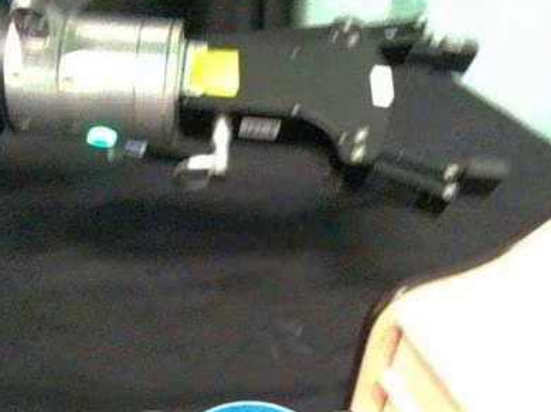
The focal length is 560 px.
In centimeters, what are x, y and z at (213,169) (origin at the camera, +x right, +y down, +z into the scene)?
(-2.7, -1.6, 24.1)

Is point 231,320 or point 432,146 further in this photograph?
point 432,146

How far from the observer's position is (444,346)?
0.693 feet

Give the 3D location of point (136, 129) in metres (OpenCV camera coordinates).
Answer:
(-0.063, -0.034, 0.251)

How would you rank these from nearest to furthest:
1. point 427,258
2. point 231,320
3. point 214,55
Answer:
point 214,55 < point 231,320 < point 427,258

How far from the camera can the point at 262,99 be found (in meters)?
0.254

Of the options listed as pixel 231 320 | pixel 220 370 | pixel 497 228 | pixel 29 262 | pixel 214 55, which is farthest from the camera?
pixel 497 228

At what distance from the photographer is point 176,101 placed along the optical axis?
0.247 m

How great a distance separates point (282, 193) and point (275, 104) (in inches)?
7.19

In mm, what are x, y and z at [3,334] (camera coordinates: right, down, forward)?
(-156, 73, 301)

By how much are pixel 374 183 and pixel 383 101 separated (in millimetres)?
39

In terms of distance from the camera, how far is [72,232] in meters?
0.378

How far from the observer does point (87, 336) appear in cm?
30.5

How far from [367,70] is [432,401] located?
0.496ft

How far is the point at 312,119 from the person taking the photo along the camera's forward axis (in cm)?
25.4

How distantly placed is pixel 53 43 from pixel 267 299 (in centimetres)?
18.7

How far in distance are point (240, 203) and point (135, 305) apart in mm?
124

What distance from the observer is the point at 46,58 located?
231 millimetres

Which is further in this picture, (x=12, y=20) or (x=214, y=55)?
(x=214, y=55)

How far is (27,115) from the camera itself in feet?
0.795

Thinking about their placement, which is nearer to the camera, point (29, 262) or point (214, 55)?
point (214, 55)

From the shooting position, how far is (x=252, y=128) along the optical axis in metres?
0.259

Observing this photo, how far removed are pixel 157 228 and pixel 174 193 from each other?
4.4 centimetres
